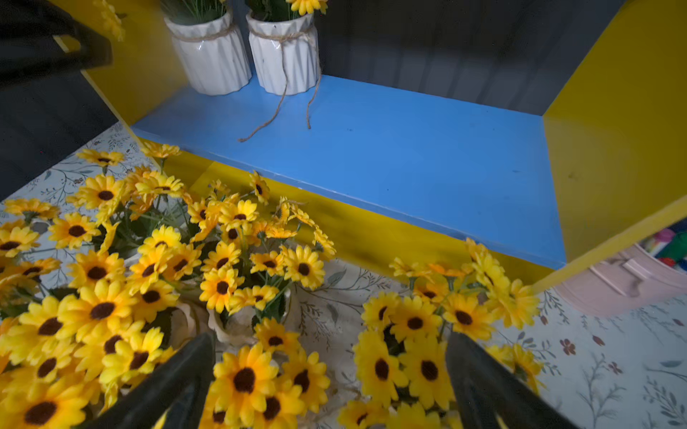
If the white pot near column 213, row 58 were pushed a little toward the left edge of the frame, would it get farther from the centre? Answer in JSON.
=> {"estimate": "yes"}
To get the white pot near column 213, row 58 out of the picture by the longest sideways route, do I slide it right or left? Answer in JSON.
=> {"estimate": "right"}
